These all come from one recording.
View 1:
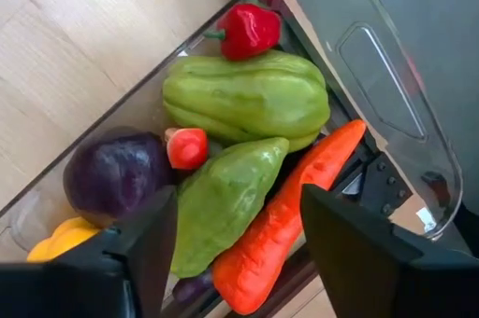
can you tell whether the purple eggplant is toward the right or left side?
Left
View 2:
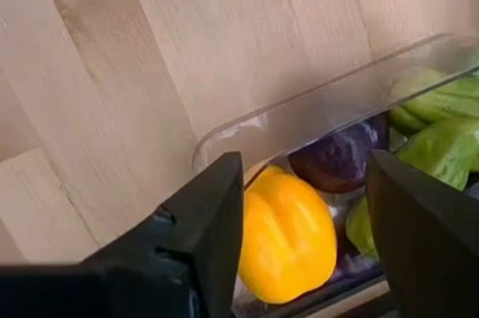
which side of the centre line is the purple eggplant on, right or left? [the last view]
Right
